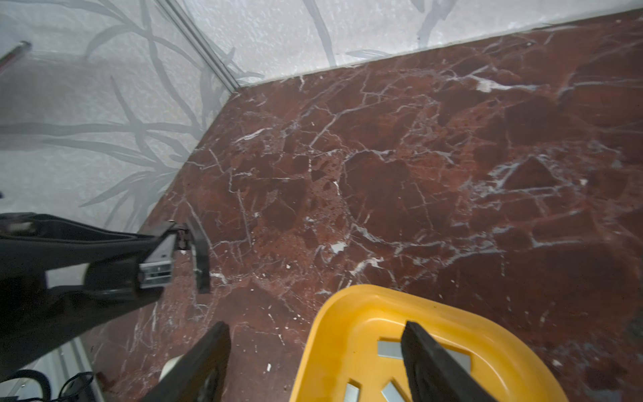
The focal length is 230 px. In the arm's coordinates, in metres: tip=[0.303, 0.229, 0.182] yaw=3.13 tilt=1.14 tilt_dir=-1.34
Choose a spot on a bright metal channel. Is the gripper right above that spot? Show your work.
Bright metal channel: pixel (158, 265)
Going straight down, the gripper lands at: (390, 354)
Gap right in the picture ~ -0.097 m
Gap up in the picture ~ 0.039 m
Picture right, in the arm's axes = (cos(yaw), sin(yaw)) = (cos(3.13), sin(3.13)) = (-1.000, 0.012)
Picture up, in the arm's axes = (-sin(yaw), cos(yaw)) = (-0.012, -1.000)
Move = gap right * picture right + gap up * picture up = -0.097 * (-1.000, 0.012) + 0.039 * (-0.012, -1.000) = (0.097, -0.040) m
New position = tip + move = (0.303, 0.229) + (0.097, -0.040) = (0.400, 0.189) m
Distance to move = sqrt(0.097**2 + (-0.040)**2) = 0.105 m
Lined up (within 0.02 m)? 0.105 >= 0.02, so no
